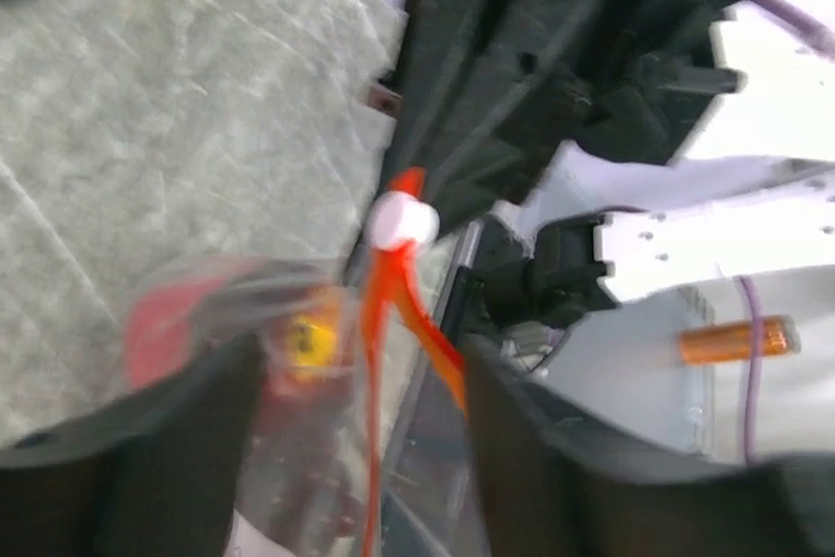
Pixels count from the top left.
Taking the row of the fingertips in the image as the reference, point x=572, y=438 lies below it.
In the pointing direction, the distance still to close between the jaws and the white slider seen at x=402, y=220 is 2.6 cm.
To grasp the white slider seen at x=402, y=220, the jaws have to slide right.
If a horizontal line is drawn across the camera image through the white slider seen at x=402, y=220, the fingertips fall below it.
